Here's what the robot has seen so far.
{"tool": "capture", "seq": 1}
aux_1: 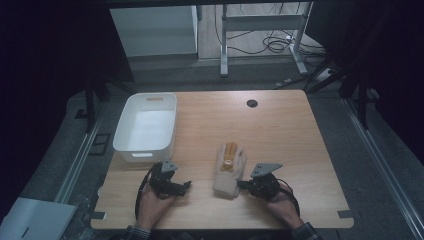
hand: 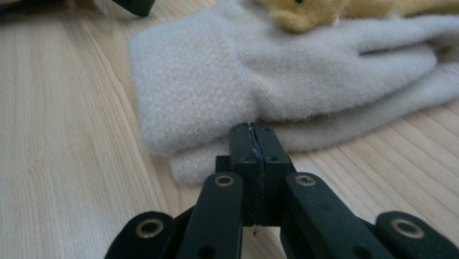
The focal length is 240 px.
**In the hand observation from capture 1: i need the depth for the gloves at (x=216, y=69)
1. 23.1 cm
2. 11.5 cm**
2. 11.5 cm

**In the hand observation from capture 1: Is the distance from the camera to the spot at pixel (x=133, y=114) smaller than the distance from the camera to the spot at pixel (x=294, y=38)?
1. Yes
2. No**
2. No

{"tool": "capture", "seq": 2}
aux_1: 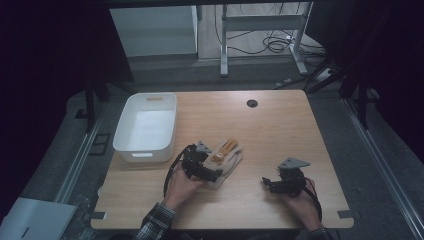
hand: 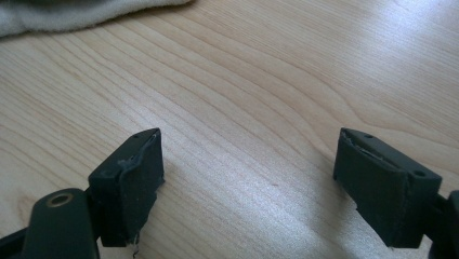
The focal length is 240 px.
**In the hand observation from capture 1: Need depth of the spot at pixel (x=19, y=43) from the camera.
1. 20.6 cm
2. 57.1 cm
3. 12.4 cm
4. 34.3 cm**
1. 20.6 cm

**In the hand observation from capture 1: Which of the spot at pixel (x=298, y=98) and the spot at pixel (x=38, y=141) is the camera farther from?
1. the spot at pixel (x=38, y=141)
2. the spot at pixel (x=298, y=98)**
1. the spot at pixel (x=38, y=141)

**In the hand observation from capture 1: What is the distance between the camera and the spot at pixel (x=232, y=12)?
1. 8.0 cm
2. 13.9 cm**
2. 13.9 cm

